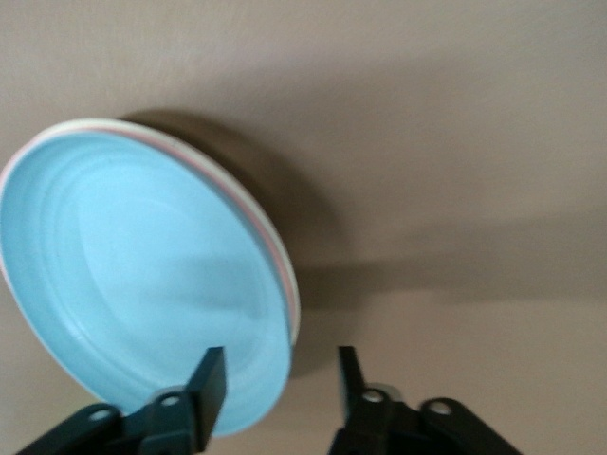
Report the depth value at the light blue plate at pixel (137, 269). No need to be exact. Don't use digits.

Nine inches

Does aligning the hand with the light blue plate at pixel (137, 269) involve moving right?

No

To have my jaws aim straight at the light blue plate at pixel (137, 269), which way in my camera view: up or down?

Up

